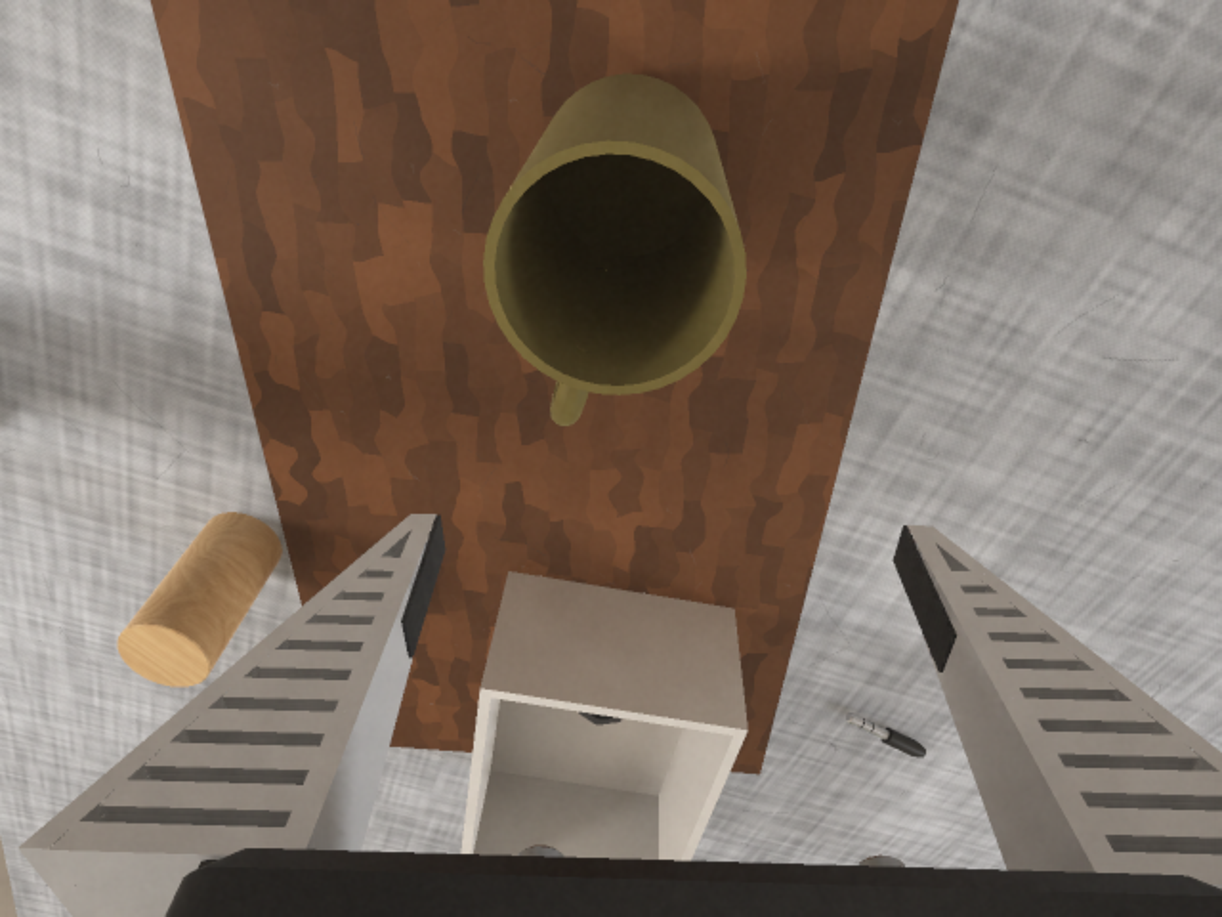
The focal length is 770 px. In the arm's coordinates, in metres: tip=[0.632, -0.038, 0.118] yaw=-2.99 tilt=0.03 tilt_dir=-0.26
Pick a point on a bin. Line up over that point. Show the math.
Bin: at (604, 767)
Going straight down, the gripper lands at: (665, 234)
Gap right in the picture ≈ -0.020 m
Gap up in the picture ≈ -0.353 m
Picture right, in the arm's axes = (cos(yaw), sin(yaw)) = (cos(-2.99), sin(-2.99)) = (-0.989, -0.151)
Picture up, in the arm's axes = (-sin(yaw), cos(yaw)) = (0.151, -0.989)
Move = gap right × picture right + gap up × picture up = -0.020 × (-0.989, -0.151) + (-0.353) × (0.151, -0.989) = (-0.034, 0.352) m
Target = tip + move = (0.632, -0.038) + (-0.034, 0.352) = (0.598, 0.314) m
Length of the move = √((-0.034)² + 0.352²) = 0.354 m
Lined up to begin with (within 0.02 m)? 0.354 ≥ 0.02, so no
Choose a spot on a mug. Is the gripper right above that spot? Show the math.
Mug: at (617, 245)
Going straight down, the gripper lands at: (665, 234)
Gap right in the picture ≈ -0.018 m
Gap up in the picture ≈ -0.004 m
Picture right, in the arm's axes = (cos(yaw), sin(yaw)) = (cos(-2.99), sin(-2.99)) = (-0.989, -0.151)
Picture up, in the arm's axes = (-sin(yaw), cos(yaw)) = (0.151, -0.989)
Move = gap right × picture right + gap up × picture up = -0.018 × (-0.989, -0.151) + (-0.004) × (0.151, -0.989) = (0.017, 0.007) m
Target = tip + move = (0.632, -0.038) + (0.017, 0.007) = (0.649, -0.031) m
Length of the move = √(0.017² + 0.007²) = 0.018 m
Lined up (within 0.02 m)? 0.018 < 0.02, so yes
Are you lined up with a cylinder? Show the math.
Cylinder: at (201, 600)
Going straight down, the gripper lands at: (665, 234)
Gap right in the picture ≈ -0.205 m
Gap up in the picture ≈ -0.159 m
Picture right, in the arm's axes = (cos(yaw), sin(yaw)) = (cos(-2.99), sin(-2.99)) = (-0.989, -0.151)
Picture up, in the arm's axes = (-sin(yaw), cos(yaw)) = (0.151, -0.989)
Move = gap right × picture right + gap up × picture up = -0.205 × (-0.989, -0.151) + (-0.159) × (0.151, -0.989) = (0.179, 0.188) m
Target = tip + move = (0.632, -0.038) + (0.179, 0.188) = (0.811, 0.150) m
Length of the move = √(0.179² + 0.188²) = 0.260 m
Lined up (within 0.02 m)? 0.260 ≥ 0.02, so no
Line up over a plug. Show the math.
Plug: at (888, 736)
Going straight down, the gripper lands at: (665, 234)
Gap right in the picture ≈ 0.153 m
Gap up in the picture ≈ -0.302 m
Picture right, in the arm's axes = (cos(yaw), sin(yaw)) = (cos(-2.99), sin(-2.99)) = (-0.989, -0.151)
Picture up, in the arm's axes = (-sin(yaw), cos(yaw)) = (0.151, -0.989)
Move = gap right × picture right + gap up × picture up = 0.153 × (-0.989, -0.151) + (-0.302) × (0.151, -0.989) = (-0.197, 0.276) m
Target = tip + move = (0.632, -0.038) + (-0.197, 0.276) = (0.435, 0.238) m
Length of the move = √((-0.197)² + 0.276²) = 0.339 m
Lined up to begin with (within 0.02 m)? 0.339 ≥ 0.02, so no
